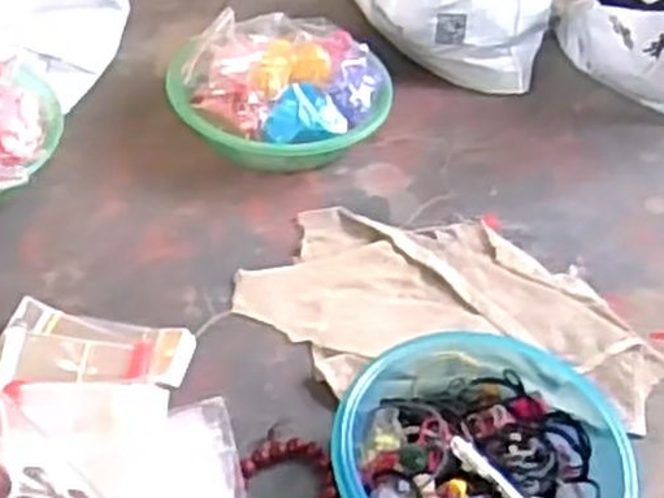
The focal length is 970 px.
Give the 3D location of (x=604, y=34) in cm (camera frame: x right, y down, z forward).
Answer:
(32.9, -25.9, 114.4)

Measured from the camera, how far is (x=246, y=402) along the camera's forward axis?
32.70 inches

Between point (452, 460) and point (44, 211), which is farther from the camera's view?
point (44, 211)

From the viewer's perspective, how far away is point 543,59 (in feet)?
4.15

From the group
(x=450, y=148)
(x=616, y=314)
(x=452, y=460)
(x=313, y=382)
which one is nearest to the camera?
(x=452, y=460)

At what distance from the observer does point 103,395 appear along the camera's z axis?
795 mm

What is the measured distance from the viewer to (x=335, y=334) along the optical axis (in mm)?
886

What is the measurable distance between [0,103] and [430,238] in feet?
1.44

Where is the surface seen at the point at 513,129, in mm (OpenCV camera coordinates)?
(222, -146, 1169)

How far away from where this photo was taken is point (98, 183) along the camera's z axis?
1.01 meters

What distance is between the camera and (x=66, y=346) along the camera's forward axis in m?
0.81

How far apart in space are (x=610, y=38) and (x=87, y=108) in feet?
2.03

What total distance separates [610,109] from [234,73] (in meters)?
0.51

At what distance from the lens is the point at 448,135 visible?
1.14 meters

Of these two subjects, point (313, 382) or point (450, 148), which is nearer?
point (313, 382)

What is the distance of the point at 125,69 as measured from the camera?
1.16m

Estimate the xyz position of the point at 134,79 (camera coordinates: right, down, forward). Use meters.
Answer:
(-0.235, -0.202, 1.148)

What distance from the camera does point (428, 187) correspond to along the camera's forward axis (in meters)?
1.06

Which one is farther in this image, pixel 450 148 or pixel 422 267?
pixel 450 148

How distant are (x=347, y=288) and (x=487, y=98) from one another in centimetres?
40.3

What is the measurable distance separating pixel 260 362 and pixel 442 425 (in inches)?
7.24

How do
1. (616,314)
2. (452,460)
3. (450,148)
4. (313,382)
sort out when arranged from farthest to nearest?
1. (450,148)
2. (616,314)
3. (313,382)
4. (452,460)

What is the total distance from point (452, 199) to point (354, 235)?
0.14 m
